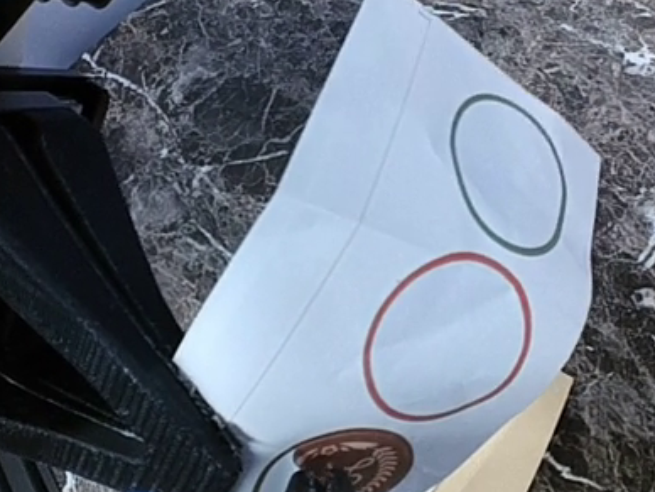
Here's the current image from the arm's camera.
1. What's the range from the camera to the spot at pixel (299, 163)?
Roughly 8.3 cm.
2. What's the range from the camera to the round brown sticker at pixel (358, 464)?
Roughly 9.7 cm.
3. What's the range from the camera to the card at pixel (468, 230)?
Roughly 9.3 cm.
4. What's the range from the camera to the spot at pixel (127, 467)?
Roughly 9.2 cm.
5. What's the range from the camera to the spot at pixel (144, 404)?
Roughly 8.6 cm.
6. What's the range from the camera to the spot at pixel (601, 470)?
Roughly 24.4 cm.
